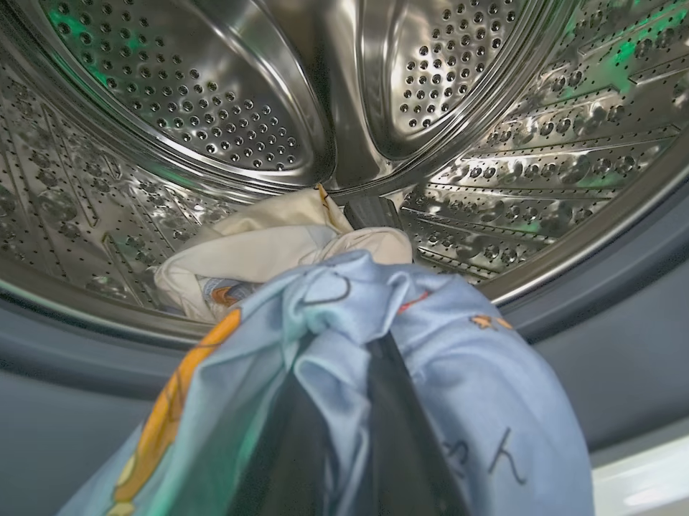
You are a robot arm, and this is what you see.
The point at (x=430, y=128) appears at a camera distance of 41 cm.
The point at (x=485, y=145) appears at a camera distance of 38 cm.
The point at (x=298, y=174) appears at a camera distance of 45 cm.
The point at (x=451, y=142) appears at a camera distance of 41 cm.
